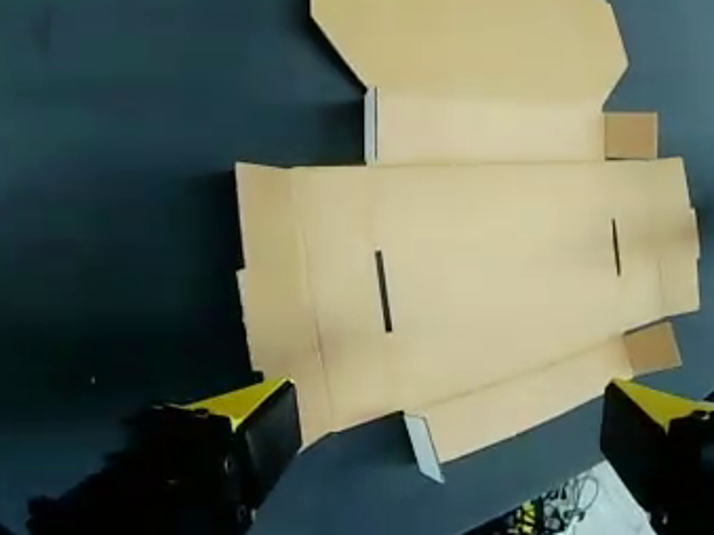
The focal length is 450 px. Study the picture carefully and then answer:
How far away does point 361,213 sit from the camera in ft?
0.771

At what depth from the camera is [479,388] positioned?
0.258 m

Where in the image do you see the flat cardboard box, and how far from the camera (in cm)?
[468, 241], 25.5 cm

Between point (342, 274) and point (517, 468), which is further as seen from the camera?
point (517, 468)

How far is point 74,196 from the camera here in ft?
0.625

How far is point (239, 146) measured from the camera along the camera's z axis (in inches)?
8.52

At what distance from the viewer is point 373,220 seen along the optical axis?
0.778ft

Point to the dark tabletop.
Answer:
(26, 196)

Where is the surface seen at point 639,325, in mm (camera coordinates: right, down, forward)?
(223, 52, 304)

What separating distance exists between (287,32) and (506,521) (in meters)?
1.238

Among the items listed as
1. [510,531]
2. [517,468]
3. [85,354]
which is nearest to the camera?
[85,354]

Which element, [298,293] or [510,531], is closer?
[298,293]

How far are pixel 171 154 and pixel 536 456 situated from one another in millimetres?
295

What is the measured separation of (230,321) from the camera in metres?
0.216

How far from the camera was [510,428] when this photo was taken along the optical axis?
0.256 m

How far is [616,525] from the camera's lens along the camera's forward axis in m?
1.352

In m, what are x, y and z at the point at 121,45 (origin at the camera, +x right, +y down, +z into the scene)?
(-0.134, -0.112, 0.194)

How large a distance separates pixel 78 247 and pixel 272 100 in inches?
4.99

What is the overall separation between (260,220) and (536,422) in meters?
0.210
